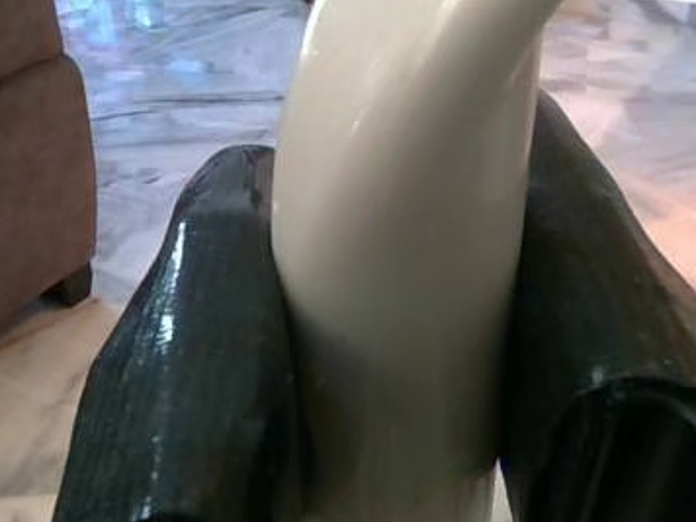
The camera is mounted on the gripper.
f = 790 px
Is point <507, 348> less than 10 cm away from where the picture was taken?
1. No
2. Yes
2
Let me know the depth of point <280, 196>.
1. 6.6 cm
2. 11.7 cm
1
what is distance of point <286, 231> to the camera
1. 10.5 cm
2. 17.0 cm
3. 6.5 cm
3
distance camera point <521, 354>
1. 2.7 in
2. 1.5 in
1
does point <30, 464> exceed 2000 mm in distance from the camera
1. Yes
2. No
2
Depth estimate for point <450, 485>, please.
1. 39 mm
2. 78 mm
2
